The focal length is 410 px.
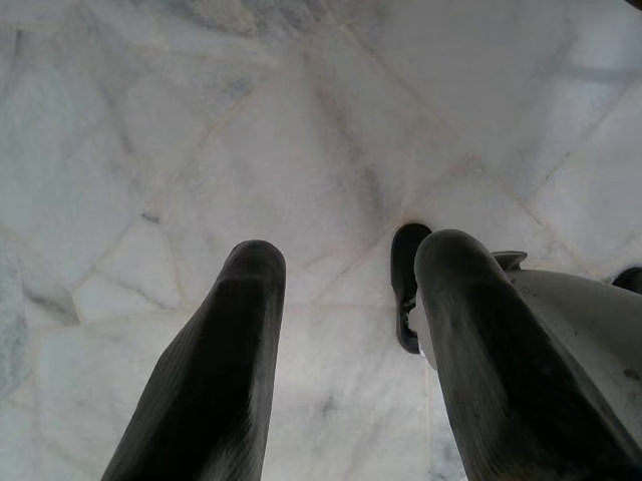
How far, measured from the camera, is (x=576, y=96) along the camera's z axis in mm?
580

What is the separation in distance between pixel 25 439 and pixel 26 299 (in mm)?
249

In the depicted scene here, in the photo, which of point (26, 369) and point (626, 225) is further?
point (26, 369)

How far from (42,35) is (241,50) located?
1.084 feet

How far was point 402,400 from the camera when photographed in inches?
24.76

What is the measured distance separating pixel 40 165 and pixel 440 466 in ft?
2.63

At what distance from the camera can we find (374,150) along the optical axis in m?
0.60

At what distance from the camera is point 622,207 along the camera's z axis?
583 millimetres

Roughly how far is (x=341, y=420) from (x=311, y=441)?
6.2 centimetres

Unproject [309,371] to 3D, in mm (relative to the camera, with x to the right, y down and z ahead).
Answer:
(-24, 208, 644)

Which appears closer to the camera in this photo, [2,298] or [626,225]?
[626,225]

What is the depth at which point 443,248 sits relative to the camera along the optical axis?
0.09m

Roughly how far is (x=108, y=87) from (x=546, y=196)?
687mm

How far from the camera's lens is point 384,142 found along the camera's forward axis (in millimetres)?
601

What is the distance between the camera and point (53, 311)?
0.69 meters

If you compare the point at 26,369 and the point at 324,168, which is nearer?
the point at 324,168

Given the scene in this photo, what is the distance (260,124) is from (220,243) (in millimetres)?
192

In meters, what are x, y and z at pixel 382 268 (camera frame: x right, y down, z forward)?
(0.087, 0.043, 0.615)

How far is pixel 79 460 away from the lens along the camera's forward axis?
2.293 feet

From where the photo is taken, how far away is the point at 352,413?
2.103 feet

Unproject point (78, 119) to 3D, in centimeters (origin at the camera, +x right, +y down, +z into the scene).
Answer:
(-39.5, -19.3, 65.4)
